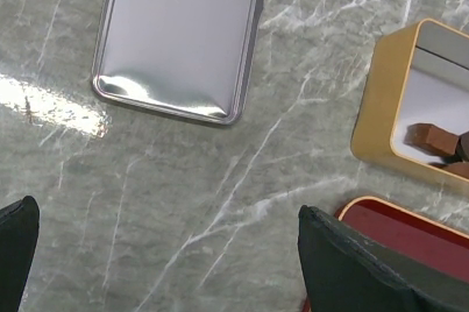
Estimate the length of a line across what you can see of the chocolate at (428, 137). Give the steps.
Physical size ~ 4.4 cm
Edges: (408, 128), (455, 150)
Size in the image = sqrt((455 - 408)**2 + (150 - 128)**2) = 52 px
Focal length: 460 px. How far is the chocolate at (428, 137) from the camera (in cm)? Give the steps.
Distance from the camera = focal length * physical size / size in the image = 460 * 4.4 / 52 = 38.9 cm
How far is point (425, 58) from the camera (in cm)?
40.9
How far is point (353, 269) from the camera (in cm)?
9.9
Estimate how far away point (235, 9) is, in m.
0.368
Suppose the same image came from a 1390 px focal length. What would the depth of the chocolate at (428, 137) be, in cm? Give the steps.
Distance from the camera = focal length * physical size / size in the image = 1390 * 4.4 / 52 = 117.6 cm
